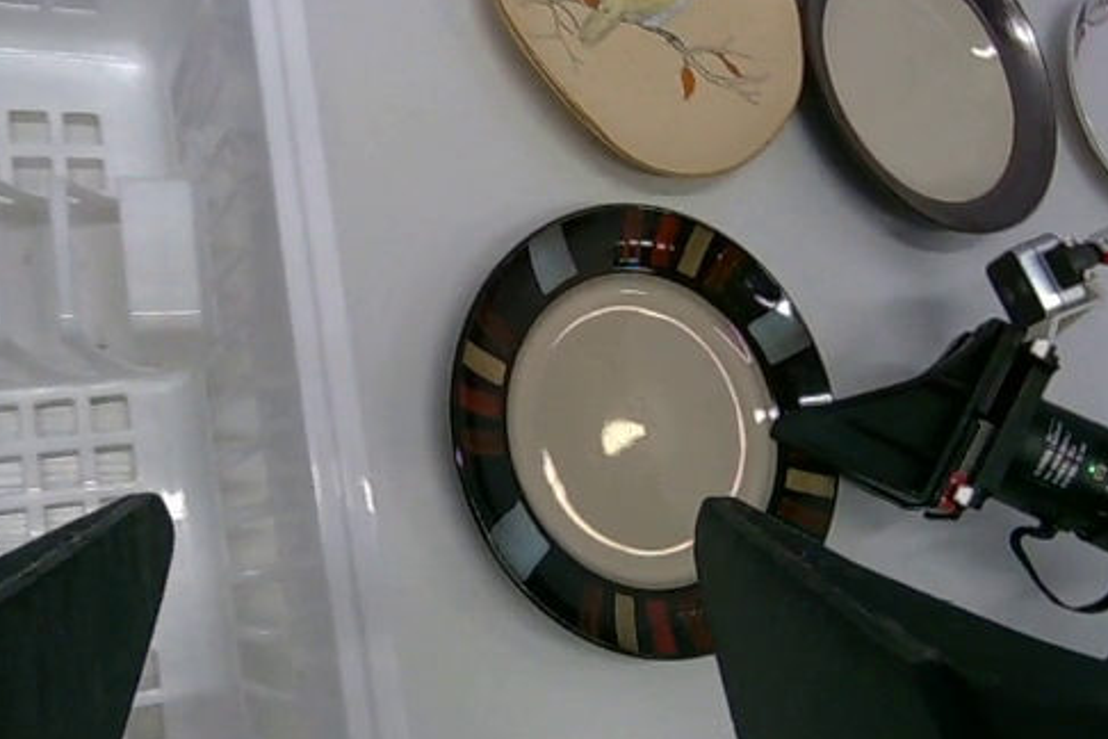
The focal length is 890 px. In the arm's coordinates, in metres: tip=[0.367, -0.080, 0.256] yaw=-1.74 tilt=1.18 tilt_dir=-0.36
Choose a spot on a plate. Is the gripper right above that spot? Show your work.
Plate: pixel (634, 352)
Spot straight below the gripper: (251, 571)
Error right in the image ≈ 0.202 m
Error up in the image ≈ 0.123 m
Image right, in the arm's axes = (cos(yaw), sin(yaw)) = (cos(-1.74), sin(-1.74)) = (-0.168, -0.986)
Image up, in the arm's axes = (-sin(yaw), cos(yaw)) = (0.986, -0.168)
Move = error right × image right + error up × image up = 0.202 × (-0.168, -0.986) + 0.123 × (0.986, -0.168) = (0.087, -0.220) m
Goal = tip + move = (0.367, -0.080) + (0.087, -0.220) = (0.454, -0.300) m
Distance to move = √(0.087² + (-0.220)²) = 0.237 m
Lined up (within 0.02 m)? 0.237 ≥ 0.02, so no
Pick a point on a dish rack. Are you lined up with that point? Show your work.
Dish rack: pixel (21, 304)
Spot straight below the gripper: (251, 571)
Error right in the image ≈ -0.080 m
Error up in the image ≈ 0.102 m
Image right, in the arm's axes = (cos(yaw), sin(yaw)) = (cos(-1.74), sin(-1.74)) = (-0.168, -0.986)
Image up, in the arm's axes = (-sin(yaw), cos(yaw)) = (0.986, -0.168)
Move = error right × image right + error up × image up = -0.080 × (-0.168, -0.986) + 0.102 × (0.986, -0.168) = (0.114, 0.062) m
Goal = tip + move = (0.367, -0.080) + (0.114, 0.062) = (0.481, -0.018) m
Distance to move = √(0.114² + 0.062²) = 0.130 m
Lined up (within 0.02 m)? 0.130 ≥ 0.02, so no
